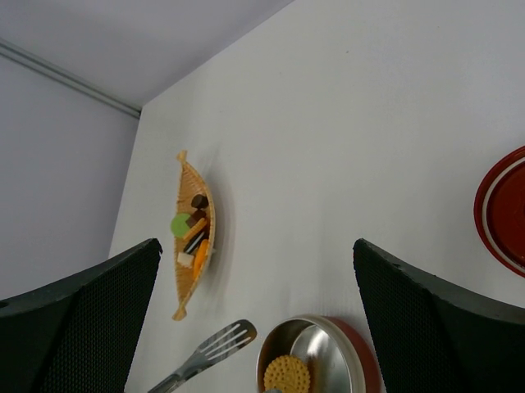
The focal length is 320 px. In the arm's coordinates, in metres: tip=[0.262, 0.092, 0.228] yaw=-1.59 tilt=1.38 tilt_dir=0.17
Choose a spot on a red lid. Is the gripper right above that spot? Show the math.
Red lid: pixel (504, 209)
Going straight down, the gripper lands at: (419, 293)
Gap right in the image ≈ 0.083 m
Gap up in the image ≈ 0.058 m
Image right, in the arm's axes = (cos(yaw), sin(yaw)) = (cos(-1.59), sin(-1.59)) = (-0.019, -1.000)
Image up, in the arm's axes = (-sin(yaw), cos(yaw)) = (1.000, -0.019)
Move = gap right × image right + gap up × image up = 0.083 × (-0.019, -1.000) + 0.058 × (1.000, -0.019) = (0.056, -0.084) m
Target = tip + move = (0.262, 0.092) + (0.056, -0.084) = (0.318, 0.008) m
Length of the move = √(0.056² + (-0.084)²) = 0.101 m
Lined up (within 0.02 m)? 0.101 ≥ 0.02, so no
